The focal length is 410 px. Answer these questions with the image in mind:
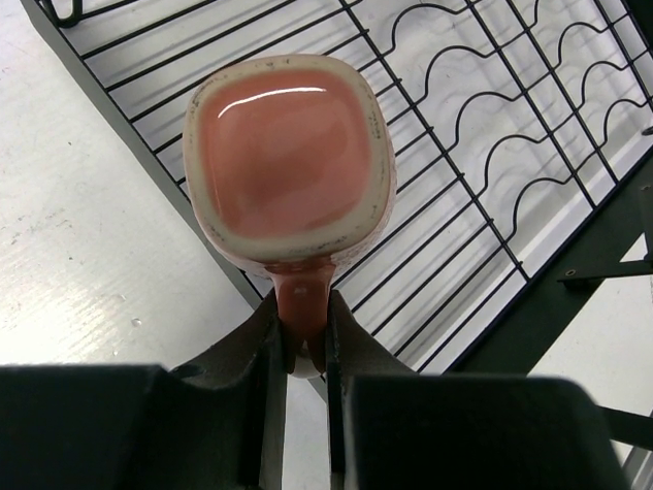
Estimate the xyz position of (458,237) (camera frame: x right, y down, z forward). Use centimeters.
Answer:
(8.5, -0.5, 26.0)

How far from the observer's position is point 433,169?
0.255 meters

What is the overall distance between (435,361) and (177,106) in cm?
20.9

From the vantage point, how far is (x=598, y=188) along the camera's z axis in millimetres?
307

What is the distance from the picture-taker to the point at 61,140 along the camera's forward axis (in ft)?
0.643

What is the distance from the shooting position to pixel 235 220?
91 mm

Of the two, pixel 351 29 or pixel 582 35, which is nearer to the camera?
pixel 351 29

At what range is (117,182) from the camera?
0.203 metres

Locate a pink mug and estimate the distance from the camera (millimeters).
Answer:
[292, 151], 91 millimeters

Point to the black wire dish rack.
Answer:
(492, 203)

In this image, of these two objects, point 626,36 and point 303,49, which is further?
point 626,36

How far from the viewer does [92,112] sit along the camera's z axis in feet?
0.662

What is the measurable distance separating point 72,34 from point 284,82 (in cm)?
17.0

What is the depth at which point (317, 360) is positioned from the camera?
0.378 feet

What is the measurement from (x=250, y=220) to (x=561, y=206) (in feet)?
0.909

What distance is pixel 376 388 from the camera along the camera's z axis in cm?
3.3

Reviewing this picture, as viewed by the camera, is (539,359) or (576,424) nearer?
(576,424)

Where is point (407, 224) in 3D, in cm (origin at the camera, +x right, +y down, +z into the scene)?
(5.0, -1.3, 24.8)

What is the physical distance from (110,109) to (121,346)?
0.117m
